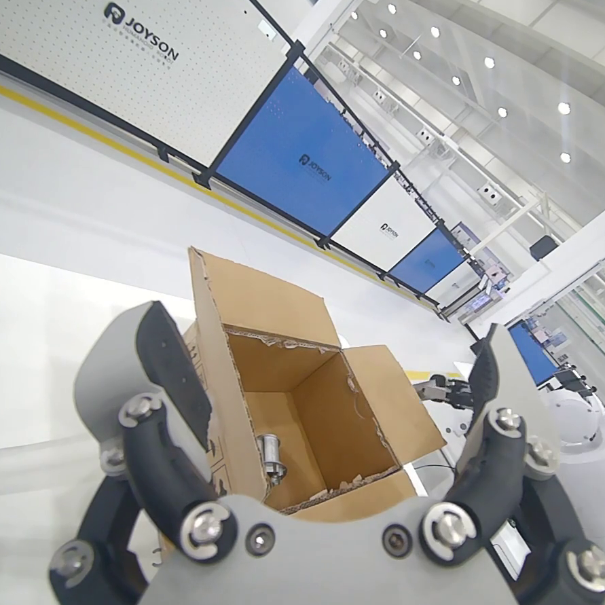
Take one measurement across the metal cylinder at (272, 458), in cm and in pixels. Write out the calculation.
True size ~ 7.3 cm
Endpoints: (265, 434), (280, 482)
Size in pixels = sqrt((280 - 265)**2 + (482 - 434)**2) = 50 px
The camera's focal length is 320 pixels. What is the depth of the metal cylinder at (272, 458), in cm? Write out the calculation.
Distance from the camera = focal length * true size / size in pixels = 320 * 7.3 / 50 = 46.7 cm
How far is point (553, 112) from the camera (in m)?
5.10
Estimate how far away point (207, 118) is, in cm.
216.4
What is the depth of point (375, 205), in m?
3.37
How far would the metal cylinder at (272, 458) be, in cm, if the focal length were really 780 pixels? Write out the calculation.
Distance from the camera = focal length * true size / size in pixels = 780 * 7.3 / 50 = 113.9 cm
